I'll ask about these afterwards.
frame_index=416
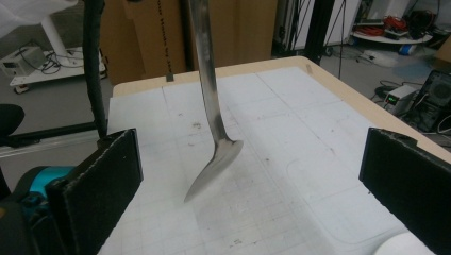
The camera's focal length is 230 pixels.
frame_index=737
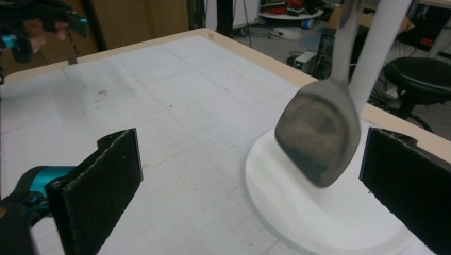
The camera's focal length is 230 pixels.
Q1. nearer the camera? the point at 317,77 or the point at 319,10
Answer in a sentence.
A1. The nearer to the camera, of the point at 317,77 and the point at 319,10, is the point at 317,77.

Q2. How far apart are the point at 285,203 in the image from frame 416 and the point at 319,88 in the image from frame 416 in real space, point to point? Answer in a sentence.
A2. In the real scene, the point at 285,203 in the image from frame 416 and the point at 319,88 in the image from frame 416 are separated by 35.3 centimetres, point to point.

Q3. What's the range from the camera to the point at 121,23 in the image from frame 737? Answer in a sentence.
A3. The estimated depth of the point at 121,23 in the image from frame 737 from the camera is 172.9 centimetres.

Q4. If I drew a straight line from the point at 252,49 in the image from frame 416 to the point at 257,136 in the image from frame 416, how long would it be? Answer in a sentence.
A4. Measured point to point, the point at 252,49 in the image from frame 416 and the point at 257,136 in the image from frame 416 are 178.6 centimetres apart.

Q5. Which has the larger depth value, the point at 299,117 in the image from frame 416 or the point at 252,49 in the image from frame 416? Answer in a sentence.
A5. As for the point at 299,117 in the image from frame 416 and the point at 252,49 in the image from frame 416, the farther away is the point at 252,49 in the image from frame 416.

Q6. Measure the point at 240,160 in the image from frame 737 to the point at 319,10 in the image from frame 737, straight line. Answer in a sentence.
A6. Measured in 3D, the distance from the point at 240,160 in the image from frame 737 to the point at 319,10 in the image from frame 737 is 317.4 centimetres.

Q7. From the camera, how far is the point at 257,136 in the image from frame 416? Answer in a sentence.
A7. Seen from the camera, the point at 257,136 in the image from frame 416 lies at a depth of 43.2 centimetres.

